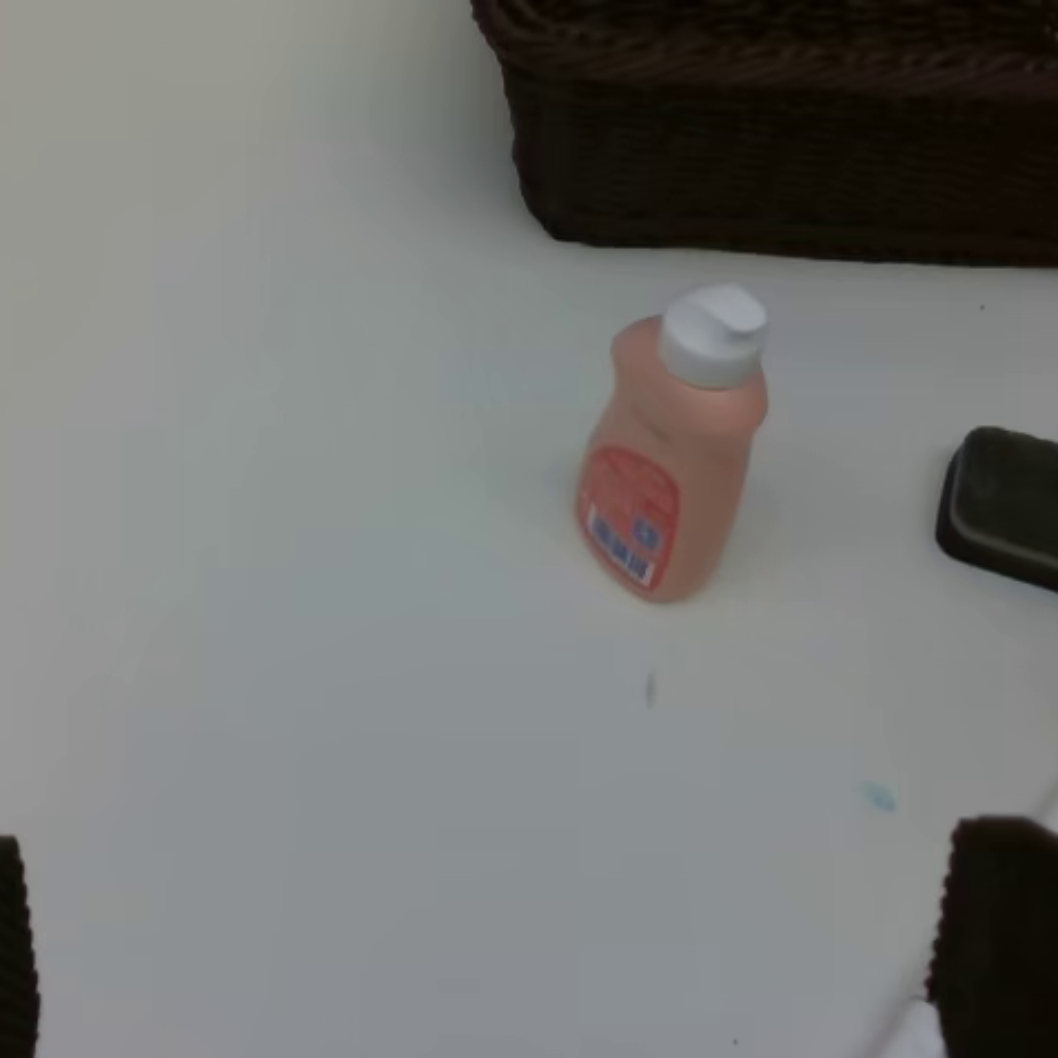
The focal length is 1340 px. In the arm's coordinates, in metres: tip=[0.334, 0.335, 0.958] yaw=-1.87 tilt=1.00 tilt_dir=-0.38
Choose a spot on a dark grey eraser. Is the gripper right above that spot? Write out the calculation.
Dark grey eraser: at (1041, 515)
Spot straight below the gripper: below the image
Error right in the image: about 0.218 m
Error up in the image: about 0.205 m
Image right, in the arm's axes = (cos(yaw), sin(yaw)) = (cos(-1.87), sin(-1.87)) = (-0.295, -0.956)
Image up, in the arm's axes = (-sin(yaw), cos(yaw)) = (0.956, -0.295)
Move = error right * image right + error up * image up = 0.218 * (-0.295, -0.956) + 0.205 * (0.956, -0.295) = (0.132, -0.269) m
Target = tip + move = (0.334, 0.335) + (0.132, -0.269) = (0.466, 0.066) m
Distance to move = sqrt(0.132^2 + (-0.269)^2) = 0.300 m
Lined up (within 0.02 m)? 0.300 >= 0.02, so no
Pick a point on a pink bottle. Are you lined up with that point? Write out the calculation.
Pink bottle: at (677, 455)
Spot straight below the gripper: below the image
Error right in the image: about 0.082 m
Error up in the image: about 0.178 m
Image right, in the arm's axes = (cos(yaw), sin(yaw)) = (cos(-1.87), sin(-1.87)) = (-0.295, -0.956)
Image up, in the arm's axes = (-sin(yaw), cos(yaw)) = (0.956, -0.295)
Move = error right * image right + error up * image up = 0.082 * (-0.295, -0.956) + 0.178 * (0.956, -0.295) = (0.146, -0.131) m
Target = tip + move = (0.334, 0.335) + (0.146, -0.131) = (0.480, 0.204) m
Distance to move = sqrt(0.146^2 + (-0.131)^2) = 0.196 m
Lined up (within 0.02 m)? 0.196 >= 0.02, so no
